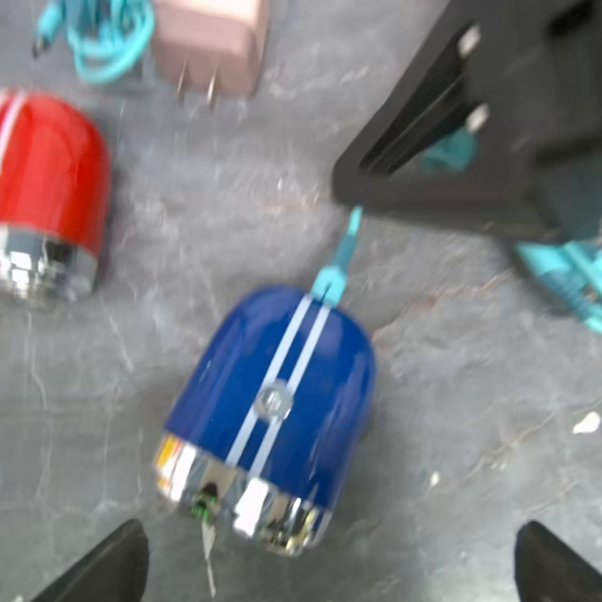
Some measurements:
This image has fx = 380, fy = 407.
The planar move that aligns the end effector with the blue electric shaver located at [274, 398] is 0.6 in left and 0.9 in up.
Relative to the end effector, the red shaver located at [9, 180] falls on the left.
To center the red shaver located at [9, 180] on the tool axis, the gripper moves 4.0 in left and 2.8 in up.
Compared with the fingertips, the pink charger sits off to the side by 1.9 in left.
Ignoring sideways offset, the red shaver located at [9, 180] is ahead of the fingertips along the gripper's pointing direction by 2.5 in.
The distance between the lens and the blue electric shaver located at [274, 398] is 4.0 in.
